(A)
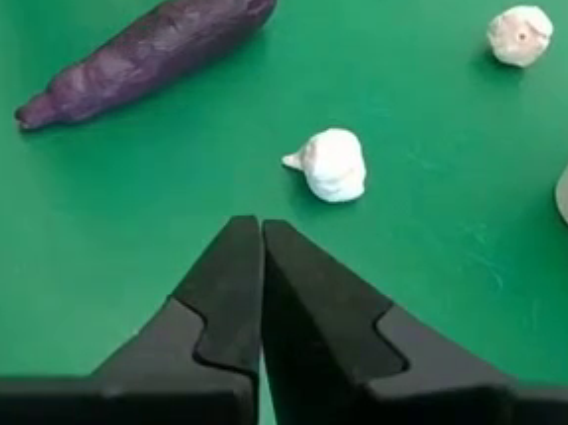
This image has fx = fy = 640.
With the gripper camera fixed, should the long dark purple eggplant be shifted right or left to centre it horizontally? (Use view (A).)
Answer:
right
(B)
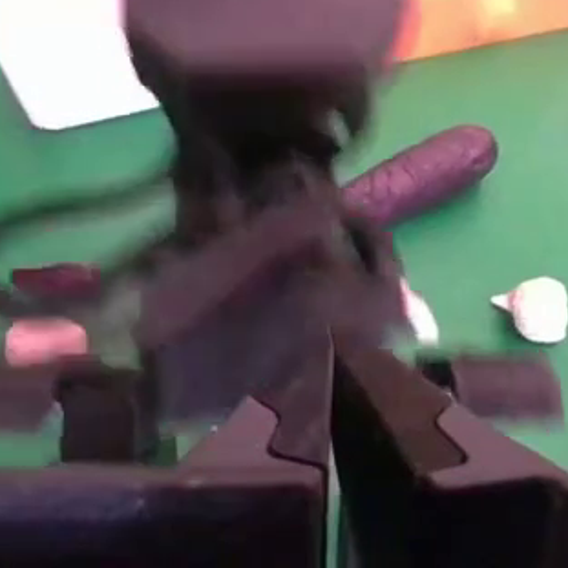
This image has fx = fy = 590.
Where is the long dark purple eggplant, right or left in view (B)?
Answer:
right
